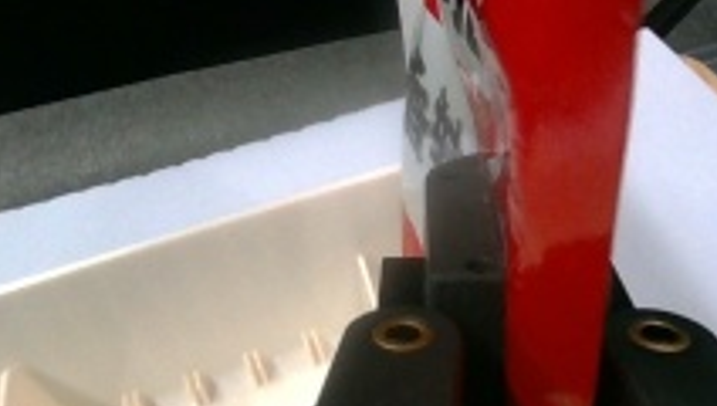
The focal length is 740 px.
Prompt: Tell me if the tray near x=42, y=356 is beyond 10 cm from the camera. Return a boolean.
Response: true

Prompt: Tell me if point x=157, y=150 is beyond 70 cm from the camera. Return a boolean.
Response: true

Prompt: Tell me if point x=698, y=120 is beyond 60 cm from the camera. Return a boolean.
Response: false

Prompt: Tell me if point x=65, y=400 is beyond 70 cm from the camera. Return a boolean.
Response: false

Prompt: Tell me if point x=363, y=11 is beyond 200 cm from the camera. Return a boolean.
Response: false

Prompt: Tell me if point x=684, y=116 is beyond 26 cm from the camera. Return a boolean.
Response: true

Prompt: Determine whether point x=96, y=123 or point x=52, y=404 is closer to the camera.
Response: point x=52, y=404

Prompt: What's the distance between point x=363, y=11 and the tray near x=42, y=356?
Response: 113.9 cm

